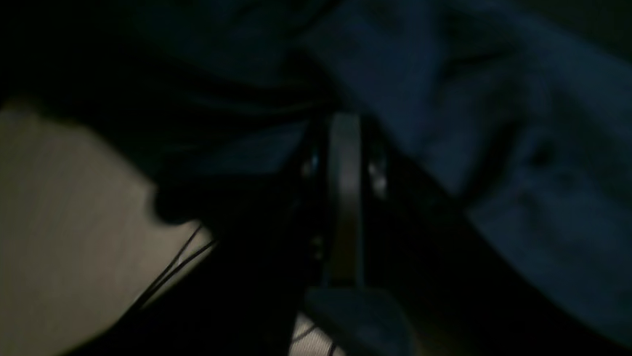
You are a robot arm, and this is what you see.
| point column 274, row 36 depth value | 21.0 cm |
| depth reading for point column 497, row 82 | 19.1 cm |
| distance from camera to point column 585, row 193 | 18.8 cm |
| line length point column 497, row 82 to point column 488, row 2 | 4.1 cm |
| lens-to-point column 215, row 153 distance | 21.0 cm |
| point column 620, row 121 camera depth | 18.3 cm |
